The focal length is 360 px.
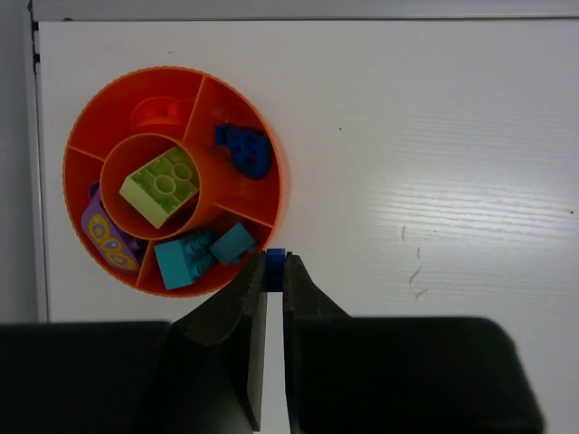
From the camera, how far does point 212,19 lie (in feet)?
1.034

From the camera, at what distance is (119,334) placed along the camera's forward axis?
33 millimetres

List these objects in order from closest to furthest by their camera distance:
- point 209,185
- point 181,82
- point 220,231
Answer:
point 209,185
point 181,82
point 220,231

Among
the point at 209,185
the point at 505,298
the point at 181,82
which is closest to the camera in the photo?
the point at 209,185

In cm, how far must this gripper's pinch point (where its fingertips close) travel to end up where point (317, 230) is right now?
16.9

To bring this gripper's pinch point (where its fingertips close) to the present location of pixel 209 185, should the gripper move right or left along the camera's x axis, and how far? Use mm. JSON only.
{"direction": "left", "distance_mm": 43}

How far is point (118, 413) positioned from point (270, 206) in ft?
0.759

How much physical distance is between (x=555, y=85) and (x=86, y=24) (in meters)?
0.405

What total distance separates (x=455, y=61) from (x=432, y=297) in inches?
7.87

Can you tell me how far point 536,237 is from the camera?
297 mm

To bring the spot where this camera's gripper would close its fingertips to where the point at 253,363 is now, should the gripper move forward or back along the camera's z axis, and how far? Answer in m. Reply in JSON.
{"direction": "back", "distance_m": 0.062}

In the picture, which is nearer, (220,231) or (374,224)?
(220,231)

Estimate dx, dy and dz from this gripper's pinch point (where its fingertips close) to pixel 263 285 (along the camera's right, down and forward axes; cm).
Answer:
(-0.3, 0.4, -3.3)

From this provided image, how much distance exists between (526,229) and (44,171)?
1.515 feet

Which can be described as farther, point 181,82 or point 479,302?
point 479,302

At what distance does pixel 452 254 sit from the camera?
30.5cm

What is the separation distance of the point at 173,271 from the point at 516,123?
0.291 metres

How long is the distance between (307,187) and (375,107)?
0.089 m

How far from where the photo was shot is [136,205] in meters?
0.208

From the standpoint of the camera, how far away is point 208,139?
0.836 ft

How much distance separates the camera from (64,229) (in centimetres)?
34.2

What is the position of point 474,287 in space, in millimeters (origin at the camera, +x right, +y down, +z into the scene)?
(158, 62, 307)

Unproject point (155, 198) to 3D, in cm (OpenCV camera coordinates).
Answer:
(-7.9, -1.1, 20.3)

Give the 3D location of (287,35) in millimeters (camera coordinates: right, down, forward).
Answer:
(-5, -154, 299)

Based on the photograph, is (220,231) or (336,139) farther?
(336,139)

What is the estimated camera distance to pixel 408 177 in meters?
0.302

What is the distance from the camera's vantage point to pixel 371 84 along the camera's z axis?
297 mm
